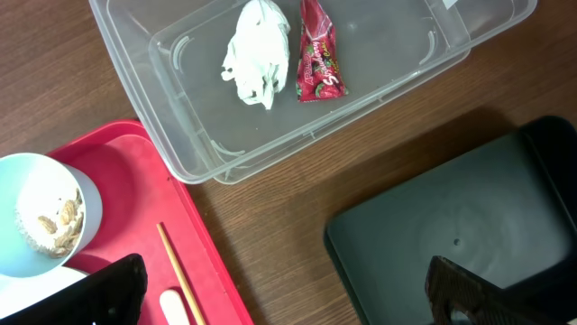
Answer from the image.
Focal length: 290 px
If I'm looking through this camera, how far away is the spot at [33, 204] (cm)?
30.9 centimeters or so.
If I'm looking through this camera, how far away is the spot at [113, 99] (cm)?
Looks like 32.8 centimeters.
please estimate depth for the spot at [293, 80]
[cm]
Its depth is about 32.5 centimeters.
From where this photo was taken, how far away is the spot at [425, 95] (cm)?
Somewhere near 32.6 centimeters.
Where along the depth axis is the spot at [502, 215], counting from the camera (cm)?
The depth is 31.9 centimeters.
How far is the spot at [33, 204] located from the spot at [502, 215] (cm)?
I get 50.7 centimeters.
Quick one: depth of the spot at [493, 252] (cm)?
Its depth is about 31.7 centimeters.
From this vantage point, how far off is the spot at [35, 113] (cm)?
32.9 centimeters from the camera.
